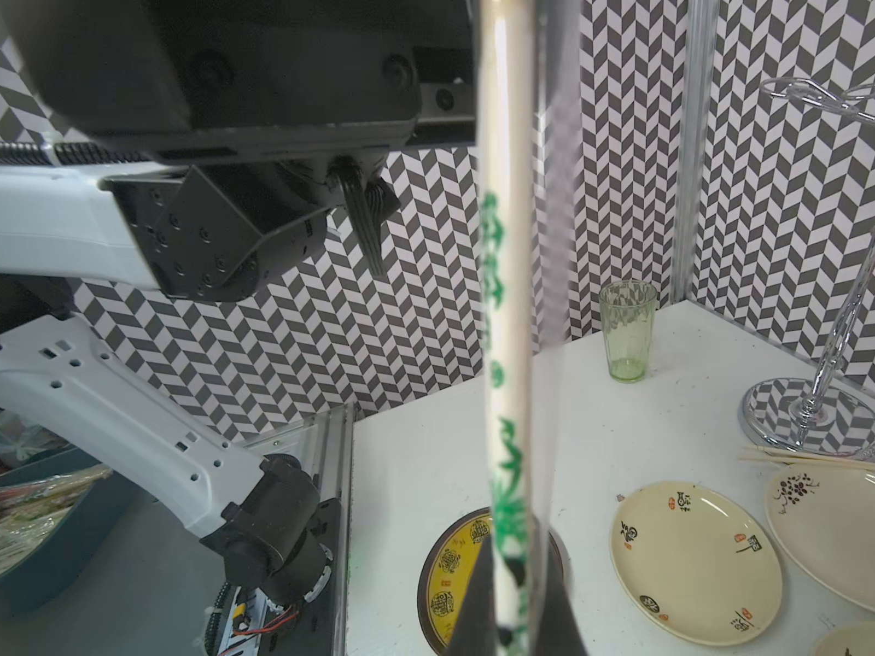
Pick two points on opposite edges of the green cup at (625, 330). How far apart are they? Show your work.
Real size ≈ 7.1 cm
Edges: (602, 327), (650, 334)
Size in the image = √((650 - 602)² + (334 - 327)²) = 49 px
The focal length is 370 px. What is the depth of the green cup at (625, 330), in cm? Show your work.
Distance from the camera = focal length · real size / size in the image = 370 · 7.1 / 49 = 53.6 cm
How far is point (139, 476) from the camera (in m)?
0.296
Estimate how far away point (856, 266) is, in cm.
47.8
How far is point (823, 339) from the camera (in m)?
0.542
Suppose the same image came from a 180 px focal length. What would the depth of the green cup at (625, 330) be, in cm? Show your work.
Distance from the camera = focal length · real size / size in the image = 180 · 7.1 / 49 = 26.1 cm
